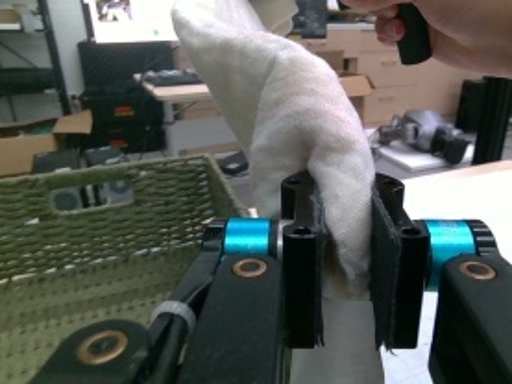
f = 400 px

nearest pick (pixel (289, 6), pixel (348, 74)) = pixel (289, 6)
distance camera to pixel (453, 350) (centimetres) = 6.8
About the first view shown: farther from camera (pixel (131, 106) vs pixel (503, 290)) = pixel (131, 106)
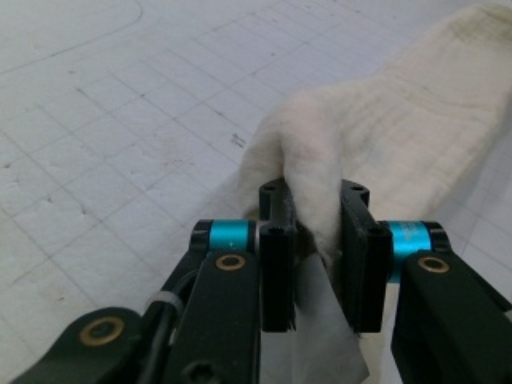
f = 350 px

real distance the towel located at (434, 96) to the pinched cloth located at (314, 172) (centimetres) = 14.5
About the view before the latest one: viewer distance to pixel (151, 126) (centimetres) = 285.9
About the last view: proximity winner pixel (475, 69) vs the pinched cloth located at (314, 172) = pinched cloth located at (314, 172)
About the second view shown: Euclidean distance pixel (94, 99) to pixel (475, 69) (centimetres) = 23.3
